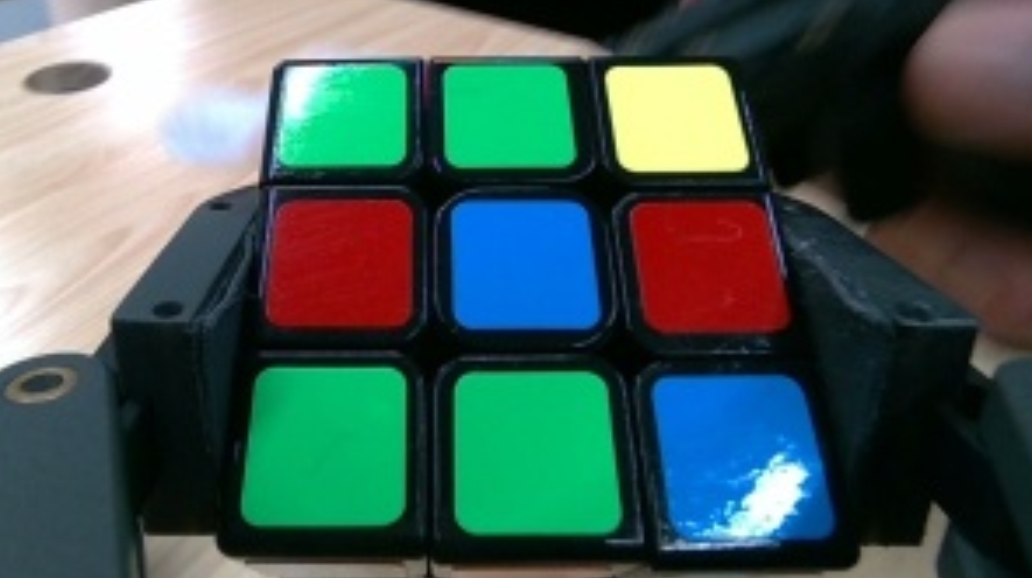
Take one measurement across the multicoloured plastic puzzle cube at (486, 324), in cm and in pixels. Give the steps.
Physical size: about 5.9 cm
Endpoints: (247, 328), (799, 320)
Apparent size = sqrt((799 - 247)^2 + (328 - 320)^2) = 552 px
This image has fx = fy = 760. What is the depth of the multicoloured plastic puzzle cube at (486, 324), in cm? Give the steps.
Distance from the camera = focal length * physical size / apparent size = 760 * 5.9 / 552 = 8.1 cm
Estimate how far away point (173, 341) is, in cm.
7.0
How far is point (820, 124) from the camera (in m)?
0.135
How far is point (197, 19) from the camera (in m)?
0.543
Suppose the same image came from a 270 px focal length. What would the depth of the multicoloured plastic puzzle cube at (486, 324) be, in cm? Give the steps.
Distance from the camera = focal length * physical size / apparent size = 270 * 5.9 / 552 = 2.9 cm
